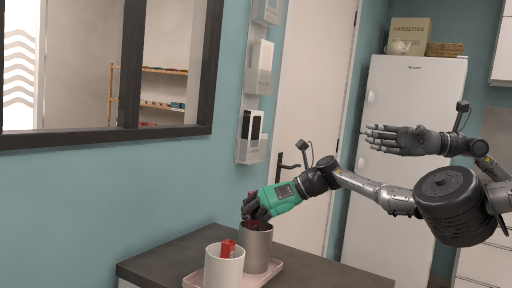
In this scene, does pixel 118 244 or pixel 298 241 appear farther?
pixel 298 241

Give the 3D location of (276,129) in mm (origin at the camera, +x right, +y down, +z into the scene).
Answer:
(84, -59, 1533)

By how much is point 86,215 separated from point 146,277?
195 mm

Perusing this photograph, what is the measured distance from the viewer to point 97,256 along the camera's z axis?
0.852m

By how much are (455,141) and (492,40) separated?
222.7cm

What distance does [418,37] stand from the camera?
2.648 meters

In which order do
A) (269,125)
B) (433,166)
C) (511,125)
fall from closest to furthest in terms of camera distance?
(269,125), (433,166), (511,125)

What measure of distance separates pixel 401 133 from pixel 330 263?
1.315 ft

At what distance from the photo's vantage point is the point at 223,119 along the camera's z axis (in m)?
1.206

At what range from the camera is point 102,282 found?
0.877 metres

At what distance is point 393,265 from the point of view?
97.51 inches

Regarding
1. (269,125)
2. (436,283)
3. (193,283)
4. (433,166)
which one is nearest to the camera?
(193,283)

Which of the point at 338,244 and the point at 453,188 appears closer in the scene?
the point at 453,188

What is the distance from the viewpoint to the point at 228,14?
1.137 m

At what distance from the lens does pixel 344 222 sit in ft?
9.444

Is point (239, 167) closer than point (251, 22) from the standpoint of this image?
No

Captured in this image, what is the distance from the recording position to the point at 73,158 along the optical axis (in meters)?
0.758

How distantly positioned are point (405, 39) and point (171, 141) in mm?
2254

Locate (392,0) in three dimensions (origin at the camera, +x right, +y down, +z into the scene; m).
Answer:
(1.074, -1.129, 2.948)

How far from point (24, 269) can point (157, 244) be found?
36.2cm

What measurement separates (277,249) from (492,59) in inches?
91.94

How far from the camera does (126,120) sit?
85.9 cm

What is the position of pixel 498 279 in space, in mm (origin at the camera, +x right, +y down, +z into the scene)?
(1429, 799, 2208)
